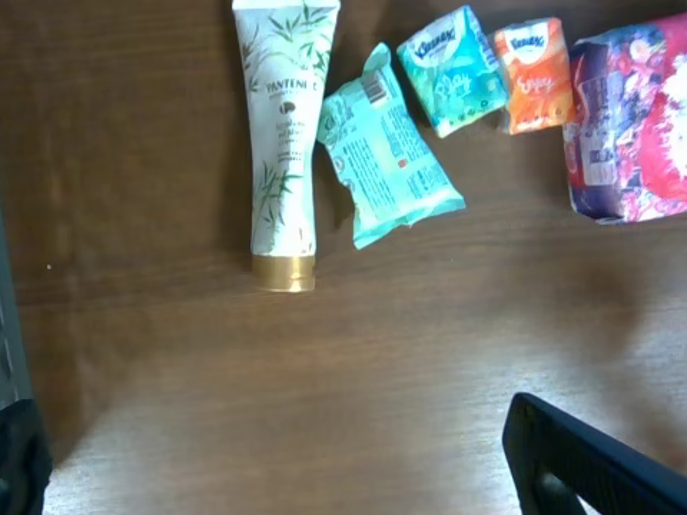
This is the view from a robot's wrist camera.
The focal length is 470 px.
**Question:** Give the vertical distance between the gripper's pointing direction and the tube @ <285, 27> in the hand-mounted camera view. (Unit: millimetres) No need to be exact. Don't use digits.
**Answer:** seventy-five millimetres up

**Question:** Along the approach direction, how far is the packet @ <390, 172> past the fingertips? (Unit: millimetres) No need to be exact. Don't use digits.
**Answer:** two hundred fifty-three millimetres

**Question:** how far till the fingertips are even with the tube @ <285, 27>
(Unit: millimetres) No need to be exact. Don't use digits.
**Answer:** two hundred eighty-nine millimetres

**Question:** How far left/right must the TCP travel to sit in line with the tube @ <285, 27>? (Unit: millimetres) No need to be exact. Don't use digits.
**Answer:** five millimetres right

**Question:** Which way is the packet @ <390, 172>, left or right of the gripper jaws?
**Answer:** right

